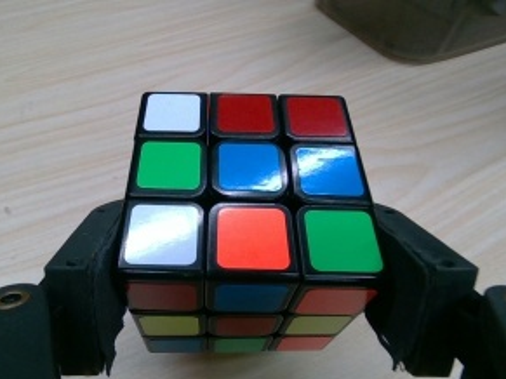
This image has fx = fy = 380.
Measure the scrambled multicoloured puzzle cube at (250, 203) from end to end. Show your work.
Actual size ≈ 6.7 cm
Edge pixels: (250, 94), (250, 350)
Size in the image = 350 - 94 = 256 px
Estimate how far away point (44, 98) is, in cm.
24.4
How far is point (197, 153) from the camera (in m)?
0.09
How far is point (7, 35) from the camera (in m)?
0.30
